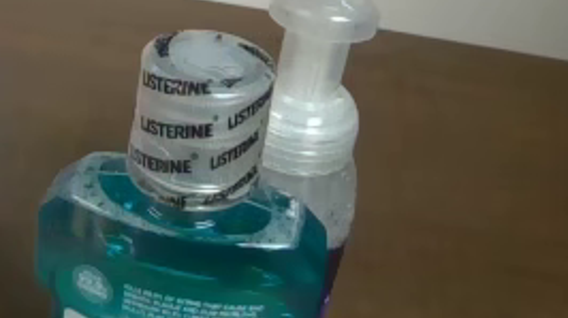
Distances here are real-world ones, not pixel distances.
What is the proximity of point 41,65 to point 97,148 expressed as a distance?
0.10 m

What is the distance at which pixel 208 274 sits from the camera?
16.6cm

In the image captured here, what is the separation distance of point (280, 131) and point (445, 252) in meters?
0.19

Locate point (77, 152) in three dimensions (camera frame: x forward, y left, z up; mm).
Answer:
(400, 121, 4)

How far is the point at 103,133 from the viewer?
421 millimetres

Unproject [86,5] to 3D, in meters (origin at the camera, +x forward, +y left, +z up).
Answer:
(0.560, 0.166, 0.129)

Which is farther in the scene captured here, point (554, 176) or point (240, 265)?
point (554, 176)

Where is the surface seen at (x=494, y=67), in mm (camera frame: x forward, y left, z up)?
(609, -179, 80)

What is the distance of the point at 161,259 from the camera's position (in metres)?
0.16

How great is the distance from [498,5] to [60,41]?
37.7 centimetres

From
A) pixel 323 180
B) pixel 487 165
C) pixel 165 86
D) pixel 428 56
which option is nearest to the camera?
pixel 165 86

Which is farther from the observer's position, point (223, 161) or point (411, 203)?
point (411, 203)

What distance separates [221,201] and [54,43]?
381mm

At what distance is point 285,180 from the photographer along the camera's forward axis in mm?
238

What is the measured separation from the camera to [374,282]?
1.194ft

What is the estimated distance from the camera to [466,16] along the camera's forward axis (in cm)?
62.5

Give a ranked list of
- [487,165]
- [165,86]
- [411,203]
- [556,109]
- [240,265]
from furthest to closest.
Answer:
1. [556,109]
2. [487,165]
3. [411,203]
4. [240,265]
5. [165,86]

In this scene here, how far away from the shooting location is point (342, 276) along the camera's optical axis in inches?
14.30

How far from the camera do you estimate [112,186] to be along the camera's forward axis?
0.547 feet

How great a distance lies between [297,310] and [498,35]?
1.685 ft

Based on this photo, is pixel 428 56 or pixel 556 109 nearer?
pixel 556 109

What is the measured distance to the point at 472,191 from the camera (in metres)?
0.45

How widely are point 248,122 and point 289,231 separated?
1.33 inches
